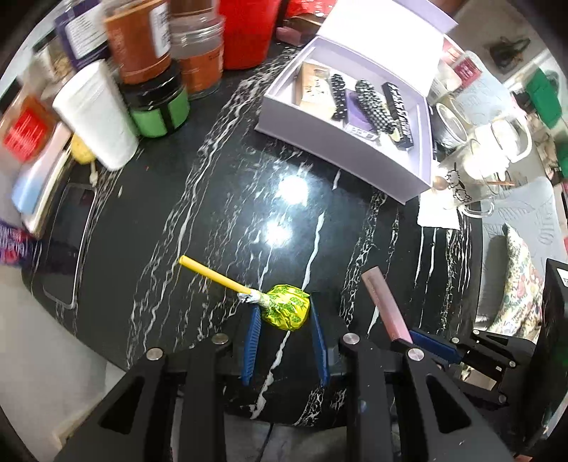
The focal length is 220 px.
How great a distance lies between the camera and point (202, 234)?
20.8 centimetres

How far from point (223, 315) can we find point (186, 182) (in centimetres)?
14.4

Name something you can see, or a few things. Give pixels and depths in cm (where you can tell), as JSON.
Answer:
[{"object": "green-labelled black jar", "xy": [160, 110], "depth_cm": 17.5}, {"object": "yellow-green lollipop", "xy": [286, 311], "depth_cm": 10.5}, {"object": "white plastic tub", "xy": [96, 114]}]

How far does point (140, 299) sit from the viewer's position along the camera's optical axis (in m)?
0.181

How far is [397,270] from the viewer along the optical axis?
246 mm

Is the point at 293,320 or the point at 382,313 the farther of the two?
the point at 382,313

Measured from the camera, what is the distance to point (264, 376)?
0.191 meters

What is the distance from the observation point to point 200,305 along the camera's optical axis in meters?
0.194

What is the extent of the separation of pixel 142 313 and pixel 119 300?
3.2 cm

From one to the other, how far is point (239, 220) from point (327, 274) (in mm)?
108

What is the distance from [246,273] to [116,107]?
22.1cm

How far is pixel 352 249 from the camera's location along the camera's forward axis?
0.238 metres

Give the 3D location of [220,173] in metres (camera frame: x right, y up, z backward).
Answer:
(-0.068, 0.073, -0.224)

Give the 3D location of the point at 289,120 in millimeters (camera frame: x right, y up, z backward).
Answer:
(7, 130, -212)

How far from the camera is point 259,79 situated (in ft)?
0.870

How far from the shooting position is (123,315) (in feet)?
0.564

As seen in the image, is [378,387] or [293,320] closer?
[378,387]

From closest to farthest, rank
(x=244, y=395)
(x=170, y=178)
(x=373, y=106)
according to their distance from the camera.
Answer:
(x=244, y=395) < (x=170, y=178) < (x=373, y=106)
